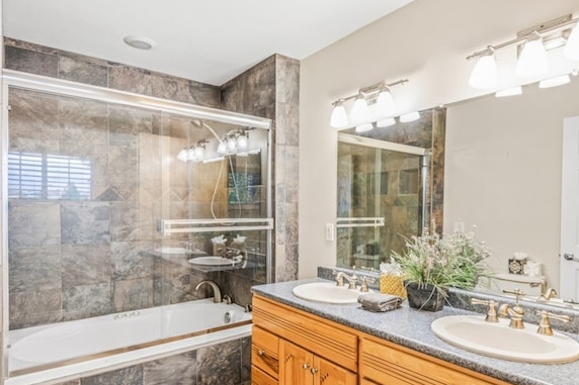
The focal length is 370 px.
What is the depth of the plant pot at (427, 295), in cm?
177.2
